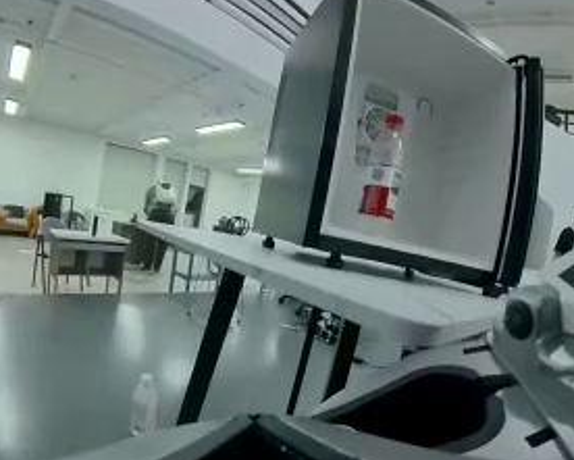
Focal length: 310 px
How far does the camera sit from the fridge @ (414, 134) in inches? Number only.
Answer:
29.2
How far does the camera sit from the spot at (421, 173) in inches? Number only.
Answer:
29.3
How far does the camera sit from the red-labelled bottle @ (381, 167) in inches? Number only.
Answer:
22.0
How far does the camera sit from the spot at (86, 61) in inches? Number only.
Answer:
131.3
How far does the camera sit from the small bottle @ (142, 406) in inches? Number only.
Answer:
34.5
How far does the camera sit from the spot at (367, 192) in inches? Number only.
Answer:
22.5
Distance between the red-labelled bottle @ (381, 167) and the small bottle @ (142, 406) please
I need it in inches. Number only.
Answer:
39.6
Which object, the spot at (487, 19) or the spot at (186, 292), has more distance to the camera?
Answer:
spot at (487, 19)
